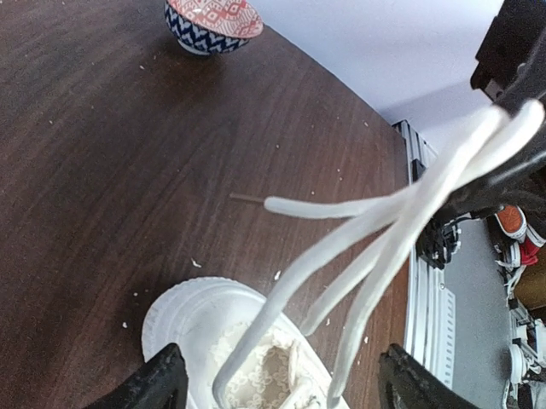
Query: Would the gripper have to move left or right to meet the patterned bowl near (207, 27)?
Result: left
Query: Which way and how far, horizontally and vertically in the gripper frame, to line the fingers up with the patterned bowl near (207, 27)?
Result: left by 0.070 m / up by 0.151 m
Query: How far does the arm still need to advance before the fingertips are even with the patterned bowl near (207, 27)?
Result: 0.209 m
